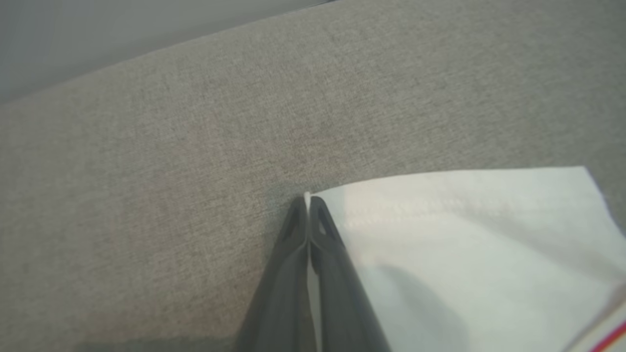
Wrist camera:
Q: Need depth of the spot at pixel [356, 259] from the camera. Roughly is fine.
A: Its depth is about 9 cm.
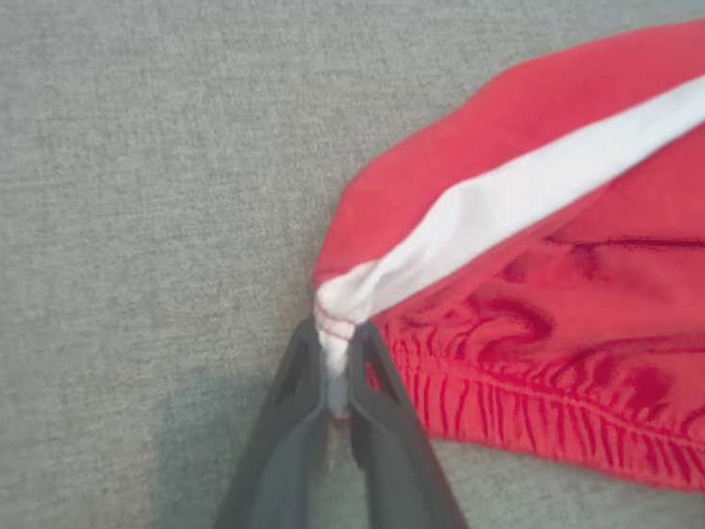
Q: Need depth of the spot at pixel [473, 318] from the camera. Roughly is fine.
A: Its depth is about 11 cm.
